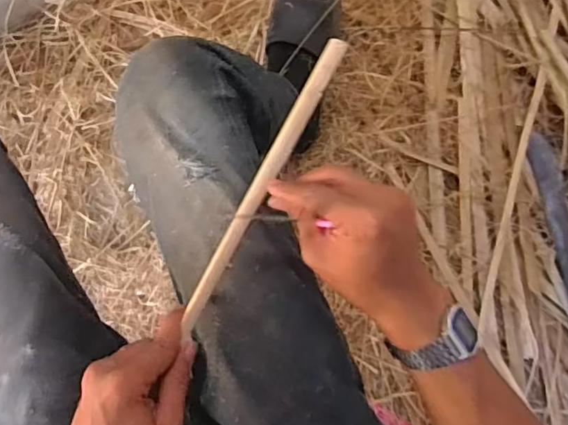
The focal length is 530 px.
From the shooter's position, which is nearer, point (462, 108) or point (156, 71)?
point (156, 71)

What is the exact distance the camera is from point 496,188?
929 mm

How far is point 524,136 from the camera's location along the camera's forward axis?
0.929 m

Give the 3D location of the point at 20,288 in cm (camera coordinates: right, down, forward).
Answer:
(-24.5, 7.0, 46.8)

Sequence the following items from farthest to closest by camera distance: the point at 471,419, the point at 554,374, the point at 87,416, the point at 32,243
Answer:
the point at 554,374 > the point at 32,243 > the point at 471,419 > the point at 87,416

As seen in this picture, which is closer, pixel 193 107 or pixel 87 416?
pixel 87 416

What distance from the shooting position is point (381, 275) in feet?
1.298

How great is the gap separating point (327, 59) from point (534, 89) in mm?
645

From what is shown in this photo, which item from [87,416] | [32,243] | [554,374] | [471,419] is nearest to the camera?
[87,416]

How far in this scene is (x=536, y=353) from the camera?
91.9 cm

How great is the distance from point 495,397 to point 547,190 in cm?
61.3

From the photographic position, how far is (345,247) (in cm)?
40.0

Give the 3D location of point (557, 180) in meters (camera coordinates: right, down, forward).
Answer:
(0.426, -0.060, 0.950)

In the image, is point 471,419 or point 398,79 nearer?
point 471,419

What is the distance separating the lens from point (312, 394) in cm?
47.7

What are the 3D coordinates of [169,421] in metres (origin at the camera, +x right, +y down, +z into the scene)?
(-0.086, 0.148, 0.394)

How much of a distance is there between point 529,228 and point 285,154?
62.5 centimetres

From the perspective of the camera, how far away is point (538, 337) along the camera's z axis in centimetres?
92.6

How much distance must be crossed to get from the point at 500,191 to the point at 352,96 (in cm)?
27.6

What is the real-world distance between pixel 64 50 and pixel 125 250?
38.3 centimetres

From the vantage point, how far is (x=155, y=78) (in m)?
0.427

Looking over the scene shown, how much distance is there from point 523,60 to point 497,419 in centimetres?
72.4

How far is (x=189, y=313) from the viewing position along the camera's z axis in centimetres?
42.8
